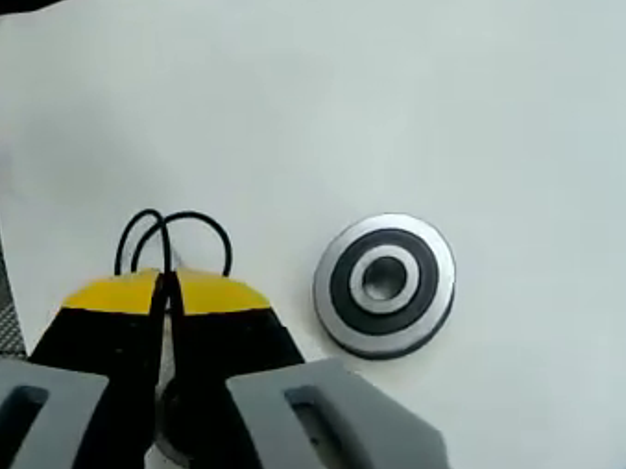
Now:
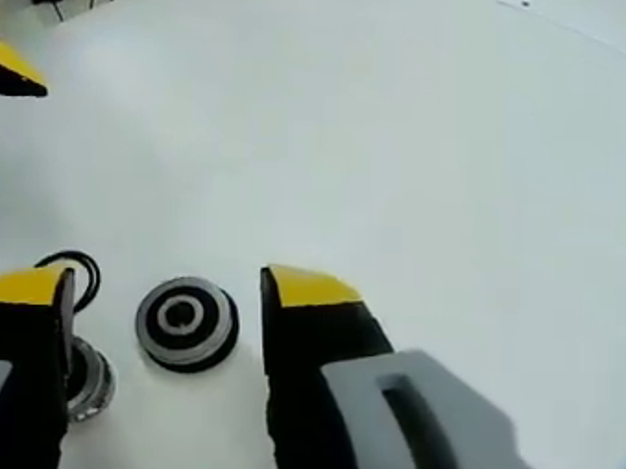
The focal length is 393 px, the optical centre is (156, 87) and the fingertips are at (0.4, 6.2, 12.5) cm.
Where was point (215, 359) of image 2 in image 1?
[429, 336]
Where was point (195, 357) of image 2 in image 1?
[411, 338]
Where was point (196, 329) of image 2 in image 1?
[411, 299]
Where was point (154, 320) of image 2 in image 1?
[344, 290]
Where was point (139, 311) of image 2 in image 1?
[316, 279]
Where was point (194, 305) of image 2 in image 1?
[405, 261]
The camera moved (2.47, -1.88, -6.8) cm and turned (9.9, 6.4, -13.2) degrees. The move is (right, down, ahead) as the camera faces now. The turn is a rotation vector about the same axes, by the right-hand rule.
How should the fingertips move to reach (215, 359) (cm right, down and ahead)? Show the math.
Same point in image 1: (429, 336)
Lens distortion: too large to triangulate
Depth by eye ≈ 13.3 cm
Right of the camera ≈ 2.4 cm
Down from the camera ≈ 11.2 cm
From the fingertips = (right, down, depth) - fingertips = (2.4, 11.2, 13.3) - (0.4, 6.2, 12.5) = (2.0, 5.0, 0.8) cm
Would closing now pinch that exact spot? no
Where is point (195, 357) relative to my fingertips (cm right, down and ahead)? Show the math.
Same point in image 1: (411, 338)
Lens distortion: too large to triangulate
Depth by eye ≈ 13.0 cm
Right of the camera ≈ 1.6 cm
Down from the camera ≈ 10.8 cm
From the fingertips = (right, down, depth) - fingertips = (1.6, 10.8, 13.0) - (0.4, 6.2, 12.5) = (1.2, 4.6, 0.5) cm
Would closing now pinch that exact spot? no
